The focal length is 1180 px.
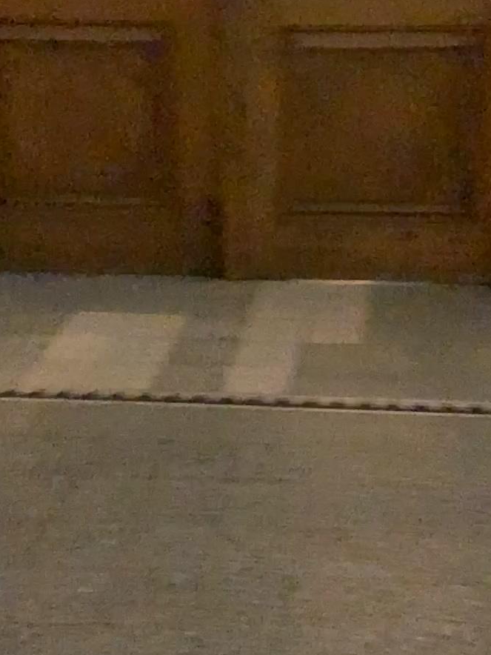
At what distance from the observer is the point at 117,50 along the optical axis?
13.4 ft

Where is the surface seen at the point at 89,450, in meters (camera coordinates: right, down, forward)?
(-0.41, 0.32, 3.10)

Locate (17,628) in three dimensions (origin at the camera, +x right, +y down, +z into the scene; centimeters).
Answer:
(-46, 60, 240)

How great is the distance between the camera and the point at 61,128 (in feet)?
13.9

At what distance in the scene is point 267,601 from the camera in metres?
2.48

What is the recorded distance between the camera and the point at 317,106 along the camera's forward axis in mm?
4065

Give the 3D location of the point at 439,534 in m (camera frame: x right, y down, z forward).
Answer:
(0.45, 0.47, 2.69)

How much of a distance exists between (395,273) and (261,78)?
2.75 ft

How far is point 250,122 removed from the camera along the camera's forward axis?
4109 mm

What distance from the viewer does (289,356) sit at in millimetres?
3630

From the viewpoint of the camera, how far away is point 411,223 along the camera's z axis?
4170 millimetres

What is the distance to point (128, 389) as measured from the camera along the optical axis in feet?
11.3

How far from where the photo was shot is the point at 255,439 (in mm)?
3139
